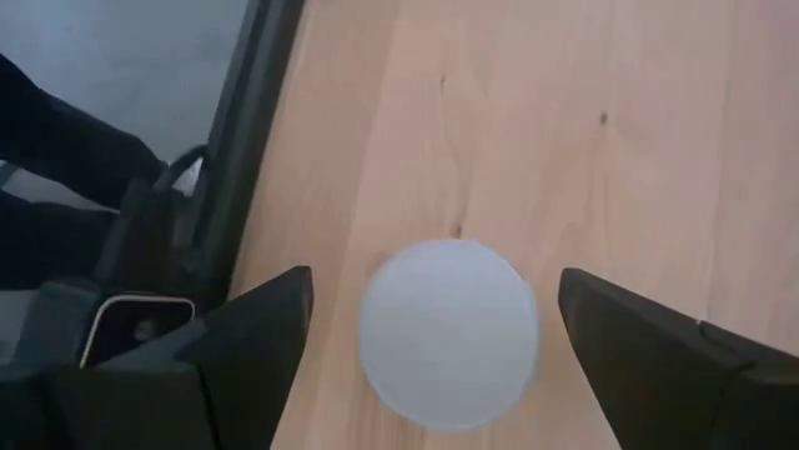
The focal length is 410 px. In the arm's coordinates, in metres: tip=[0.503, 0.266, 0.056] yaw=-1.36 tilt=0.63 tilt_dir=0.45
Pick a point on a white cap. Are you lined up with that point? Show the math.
White cap: pixel (451, 331)
Where the gripper would land if it went straight down: (437, 291)
Gap right in the image ≈ 0.003 m
Gap up in the image ≈ -0.011 m
Image right, in the arm's axes = (cos(yaw), sin(yaw)) = (cos(-1.36), sin(-1.36)) = (0.209, -0.978)
Image up, in the arm's axes = (-sin(yaw), cos(yaw)) = (0.978, 0.209)
Move = gap right × image right + gap up × image up = 0.003 × (0.209, -0.978) + (-0.011) × (0.978, 0.209) = (-0.010, -0.005) m
New position = tip + move = (0.503, 0.266) + (-0.010, -0.005) = (0.493, 0.261) m
Length of the move = √((-0.010)² + (-0.005)²) = 0.011 m
Lined up (within 0.02 m)? 0.011 < 0.02, so yes
